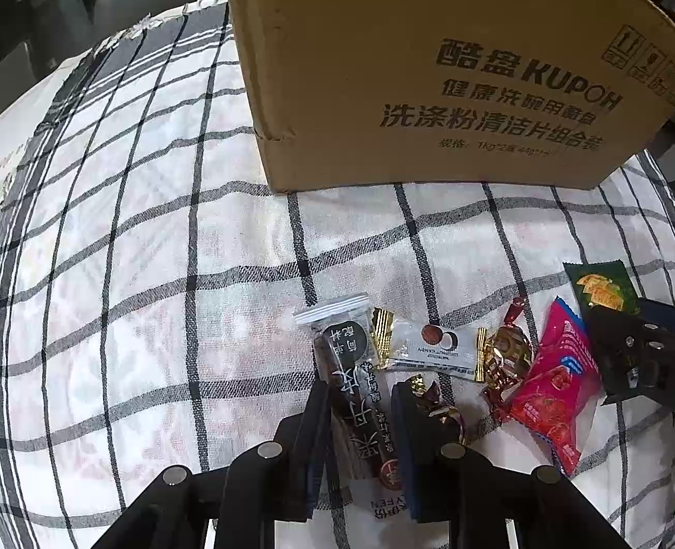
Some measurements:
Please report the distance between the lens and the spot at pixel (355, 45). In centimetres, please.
8.5cm.

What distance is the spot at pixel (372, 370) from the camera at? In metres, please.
0.122m.

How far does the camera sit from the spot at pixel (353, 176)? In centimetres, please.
16.0cm.

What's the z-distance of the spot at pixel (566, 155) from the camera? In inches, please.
5.6in.

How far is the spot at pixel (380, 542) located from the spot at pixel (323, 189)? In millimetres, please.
179mm.

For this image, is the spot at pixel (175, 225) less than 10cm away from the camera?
Nope.

